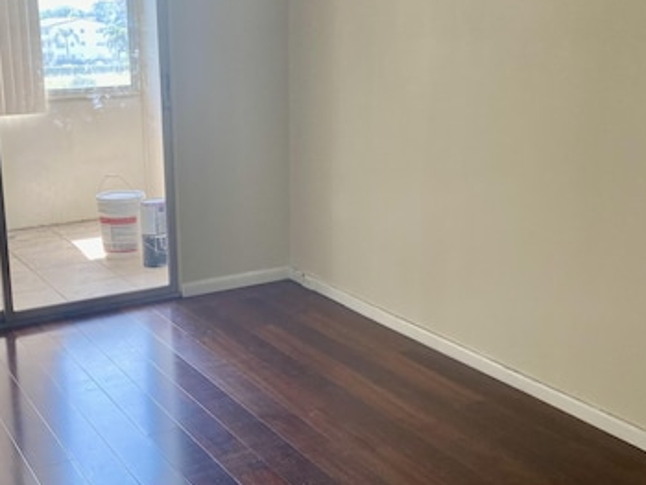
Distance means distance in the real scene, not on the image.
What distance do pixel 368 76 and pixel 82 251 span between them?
1.80m

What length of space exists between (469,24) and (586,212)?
97 centimetres

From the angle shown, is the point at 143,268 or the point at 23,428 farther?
the point at 143,268

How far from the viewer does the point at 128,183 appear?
4.74 metres

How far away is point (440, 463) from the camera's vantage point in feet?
10.2

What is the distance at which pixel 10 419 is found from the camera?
3416mm

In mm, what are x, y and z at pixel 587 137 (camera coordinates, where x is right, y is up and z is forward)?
(941, 377, 3259)

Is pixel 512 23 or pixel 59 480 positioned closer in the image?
pixel 59 480

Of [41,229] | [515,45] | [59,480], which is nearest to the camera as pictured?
[59,480]

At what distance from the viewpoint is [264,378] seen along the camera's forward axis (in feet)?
12.6

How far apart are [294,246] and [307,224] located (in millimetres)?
216

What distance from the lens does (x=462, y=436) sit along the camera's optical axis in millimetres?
3327

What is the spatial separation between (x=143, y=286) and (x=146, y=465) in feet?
6.42

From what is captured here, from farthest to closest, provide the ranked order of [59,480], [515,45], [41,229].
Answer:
1. [41,229]
2. [515,45]
3. [59,480]

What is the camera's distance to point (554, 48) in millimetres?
3347

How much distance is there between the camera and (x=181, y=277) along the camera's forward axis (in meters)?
4.95

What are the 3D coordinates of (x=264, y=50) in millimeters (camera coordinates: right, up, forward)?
(-333, 1089, 4961)

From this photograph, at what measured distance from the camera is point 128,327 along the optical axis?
450 centimetres

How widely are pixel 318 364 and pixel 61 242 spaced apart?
5.35 ft

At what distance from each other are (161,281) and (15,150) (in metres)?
1.12

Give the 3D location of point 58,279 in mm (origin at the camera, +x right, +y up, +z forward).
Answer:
(-1443, -202, 4657)

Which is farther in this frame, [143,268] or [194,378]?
[143,268]

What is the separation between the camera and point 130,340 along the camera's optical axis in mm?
4308
